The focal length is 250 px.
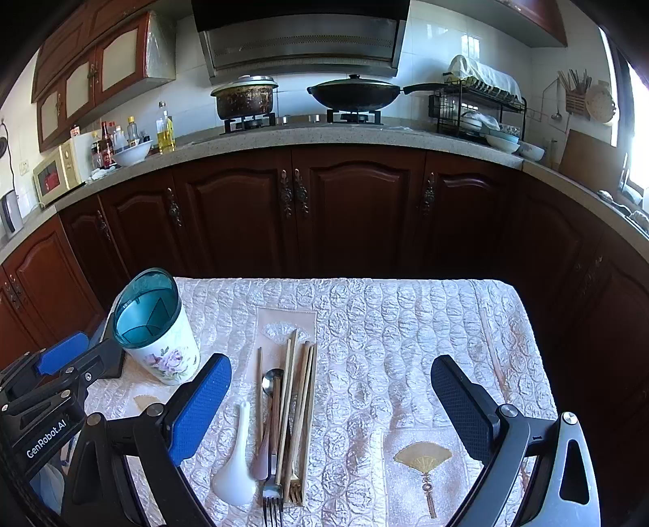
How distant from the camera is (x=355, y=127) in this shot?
594mm

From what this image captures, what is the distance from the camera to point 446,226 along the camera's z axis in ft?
2.53

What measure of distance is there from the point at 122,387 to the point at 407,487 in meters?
0.44

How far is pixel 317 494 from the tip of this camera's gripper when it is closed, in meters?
0.21

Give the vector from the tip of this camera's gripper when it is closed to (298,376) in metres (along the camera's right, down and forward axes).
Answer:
(-0.041, 0.087, 0.203)

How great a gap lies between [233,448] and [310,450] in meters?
0.10

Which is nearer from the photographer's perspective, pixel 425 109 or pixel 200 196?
pixel 200 196

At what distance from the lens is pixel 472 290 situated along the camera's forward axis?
39.4 cm

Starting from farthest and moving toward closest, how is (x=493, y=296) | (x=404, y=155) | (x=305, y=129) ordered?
(x=404, y=155) > (x=305, y=129) > (x=493, y=296)

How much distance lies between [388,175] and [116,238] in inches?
41.26

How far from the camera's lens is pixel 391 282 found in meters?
0.41

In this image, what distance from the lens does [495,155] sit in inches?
23.03

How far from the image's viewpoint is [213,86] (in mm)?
826

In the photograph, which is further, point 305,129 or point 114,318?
point 305,129

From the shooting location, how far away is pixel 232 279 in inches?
16.69

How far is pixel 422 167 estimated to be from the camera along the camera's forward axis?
0.65 m

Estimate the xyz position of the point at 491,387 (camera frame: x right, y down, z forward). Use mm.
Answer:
(242, 147, 289)

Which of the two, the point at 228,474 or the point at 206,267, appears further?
the point at 206,267

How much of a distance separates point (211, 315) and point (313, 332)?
0.18 meters

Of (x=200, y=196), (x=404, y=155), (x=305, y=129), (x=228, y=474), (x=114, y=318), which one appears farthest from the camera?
(x=200, y=196)

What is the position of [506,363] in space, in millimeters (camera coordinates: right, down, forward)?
(281, 119, 306)

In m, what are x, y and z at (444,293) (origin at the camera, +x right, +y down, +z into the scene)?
(0.200, 0.010, 0.394)

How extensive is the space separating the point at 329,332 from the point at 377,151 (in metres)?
0.53

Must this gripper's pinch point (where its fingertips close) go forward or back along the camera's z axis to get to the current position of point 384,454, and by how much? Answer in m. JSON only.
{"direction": "forward", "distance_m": 0.112}

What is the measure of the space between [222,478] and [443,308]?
1.335 ft

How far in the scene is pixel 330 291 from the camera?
404mm

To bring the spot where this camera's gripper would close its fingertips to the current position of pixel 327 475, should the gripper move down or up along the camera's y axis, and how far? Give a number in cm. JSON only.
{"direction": "down", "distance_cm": 17.6}
